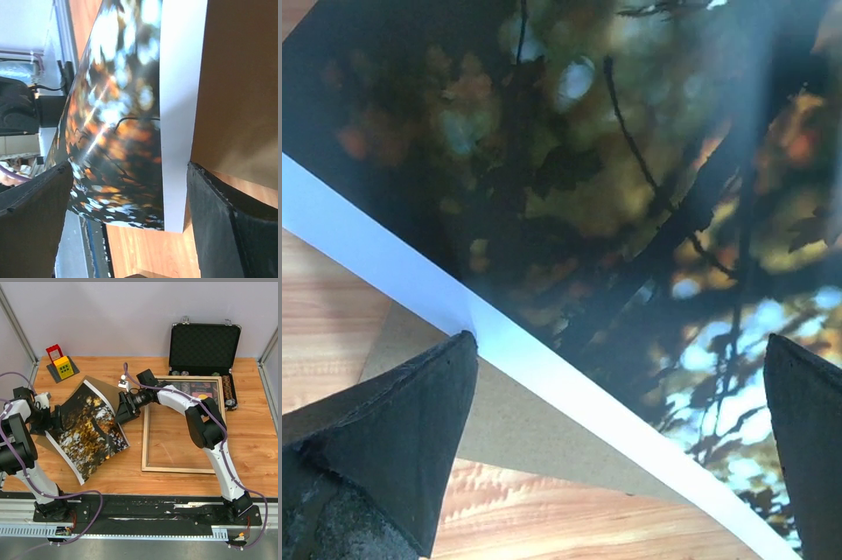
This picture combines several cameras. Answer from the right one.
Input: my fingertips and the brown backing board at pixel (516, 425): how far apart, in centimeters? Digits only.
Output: 5.3
